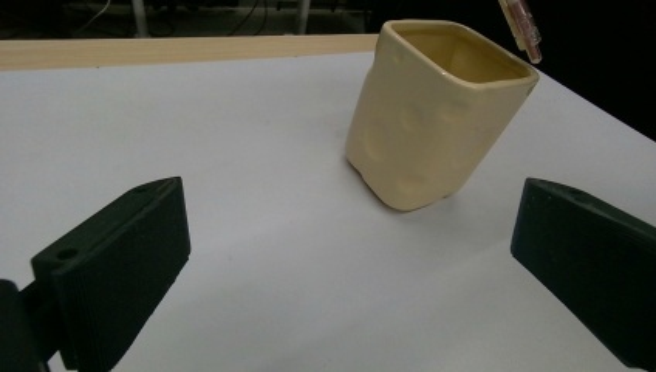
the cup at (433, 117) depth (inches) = 7.6
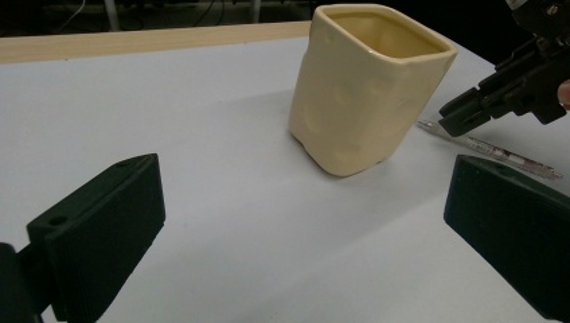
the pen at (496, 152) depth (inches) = 11.9
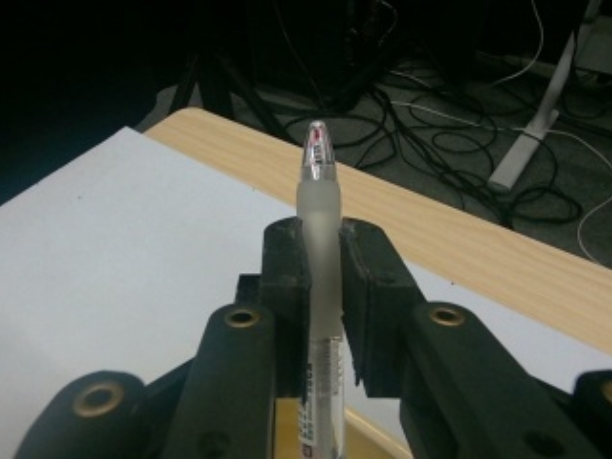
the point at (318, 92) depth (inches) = 62.3
